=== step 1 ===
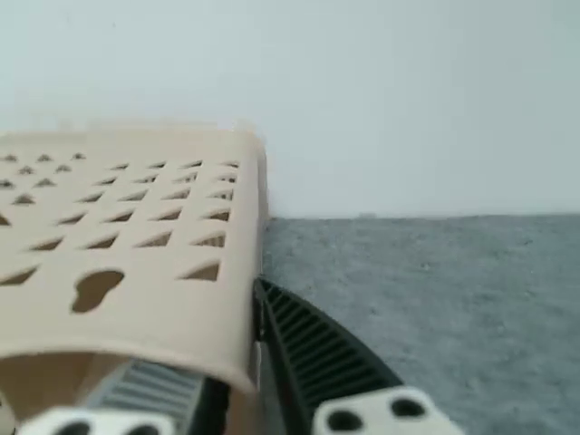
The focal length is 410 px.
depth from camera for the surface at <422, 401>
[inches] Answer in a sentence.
I'd estimate 2.9 inches.
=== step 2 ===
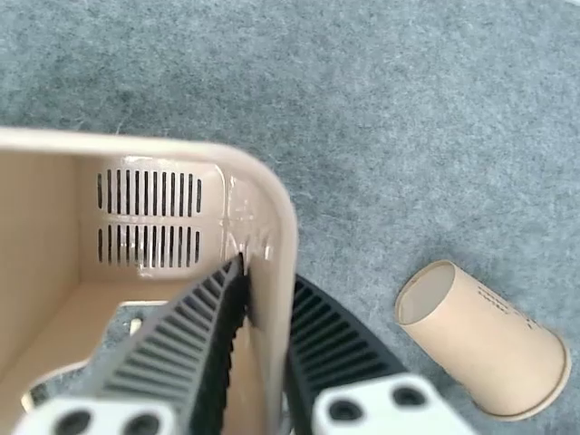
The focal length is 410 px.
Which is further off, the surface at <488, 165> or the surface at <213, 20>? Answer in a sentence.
It would be the surface at <488, 165>.
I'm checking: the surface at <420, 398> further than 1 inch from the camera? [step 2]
Yes.
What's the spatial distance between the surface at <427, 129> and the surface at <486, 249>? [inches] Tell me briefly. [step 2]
Straight line: 3.6 inches.
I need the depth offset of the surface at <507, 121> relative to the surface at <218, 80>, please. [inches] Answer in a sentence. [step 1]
The surface at <507, 121> is farther by 1.7 inches.
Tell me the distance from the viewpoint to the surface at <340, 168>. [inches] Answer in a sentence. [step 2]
I'd say 9.7 inches.
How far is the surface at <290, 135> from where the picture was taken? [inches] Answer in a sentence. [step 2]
It's about 9.3 inches away.
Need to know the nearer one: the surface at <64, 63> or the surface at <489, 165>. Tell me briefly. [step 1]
The surface at <64, 63>, by the look of it.
